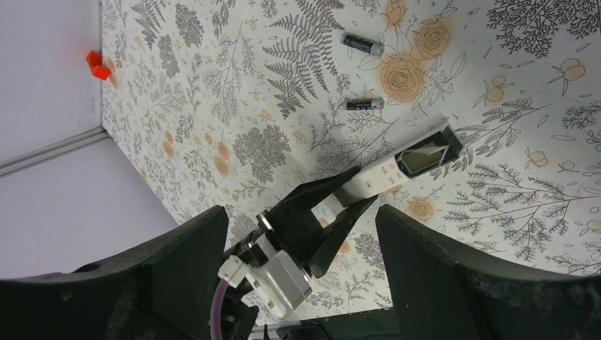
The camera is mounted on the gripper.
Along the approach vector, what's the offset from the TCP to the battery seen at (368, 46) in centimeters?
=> approximately 18.4 cm
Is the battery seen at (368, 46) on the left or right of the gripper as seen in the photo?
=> right
